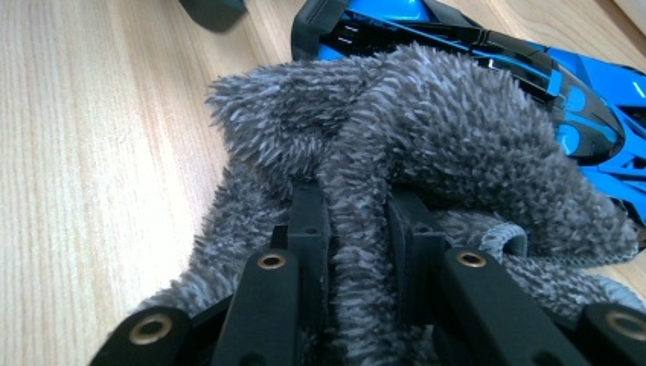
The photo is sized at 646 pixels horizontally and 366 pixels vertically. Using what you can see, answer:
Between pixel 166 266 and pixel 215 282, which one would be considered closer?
pixel 215 282

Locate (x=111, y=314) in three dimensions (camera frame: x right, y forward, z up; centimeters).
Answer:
(-6.7, 10.5, -4.2)

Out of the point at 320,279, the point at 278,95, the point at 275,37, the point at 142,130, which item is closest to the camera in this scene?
the point at 320,279

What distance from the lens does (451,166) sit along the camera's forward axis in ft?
0.283

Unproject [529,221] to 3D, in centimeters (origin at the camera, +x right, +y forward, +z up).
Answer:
(5.7, 9.0, -1.1)

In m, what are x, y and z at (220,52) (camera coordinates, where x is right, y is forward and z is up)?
(-0.048, 0.154, 0.061)

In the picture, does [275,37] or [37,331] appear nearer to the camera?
[37,331]

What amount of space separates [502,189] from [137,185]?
122mm

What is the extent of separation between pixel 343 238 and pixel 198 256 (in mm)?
42

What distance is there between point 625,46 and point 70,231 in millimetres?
262

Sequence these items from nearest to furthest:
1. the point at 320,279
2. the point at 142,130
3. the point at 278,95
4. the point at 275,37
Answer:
the point at 320,279
the point at 278,95
the point at 142,130
the point at 275,37

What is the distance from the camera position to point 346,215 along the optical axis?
3.34 inches

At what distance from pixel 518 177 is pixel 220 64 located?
12.8 cm

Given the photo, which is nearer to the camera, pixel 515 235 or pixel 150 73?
pixel 515 235

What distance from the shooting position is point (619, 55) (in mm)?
165

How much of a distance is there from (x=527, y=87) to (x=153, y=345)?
0.404 feet

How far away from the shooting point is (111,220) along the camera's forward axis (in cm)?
11.8

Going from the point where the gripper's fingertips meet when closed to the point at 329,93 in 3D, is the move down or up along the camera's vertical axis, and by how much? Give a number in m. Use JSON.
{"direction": "up", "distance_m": 0.031}

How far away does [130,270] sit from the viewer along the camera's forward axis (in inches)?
4.36

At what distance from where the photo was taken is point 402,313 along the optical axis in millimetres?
75

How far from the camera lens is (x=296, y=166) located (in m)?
0.094

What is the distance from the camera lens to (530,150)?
8.6cm

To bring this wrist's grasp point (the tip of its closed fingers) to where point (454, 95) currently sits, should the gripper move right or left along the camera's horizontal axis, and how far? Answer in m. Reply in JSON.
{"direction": "right", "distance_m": 0.025}

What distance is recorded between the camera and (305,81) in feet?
0.306

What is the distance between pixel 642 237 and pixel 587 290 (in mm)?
39

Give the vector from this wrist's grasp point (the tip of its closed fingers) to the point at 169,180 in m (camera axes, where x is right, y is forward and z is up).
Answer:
(-0.067, 0.013, 0.007)

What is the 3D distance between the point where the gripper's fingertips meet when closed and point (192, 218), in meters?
0.056
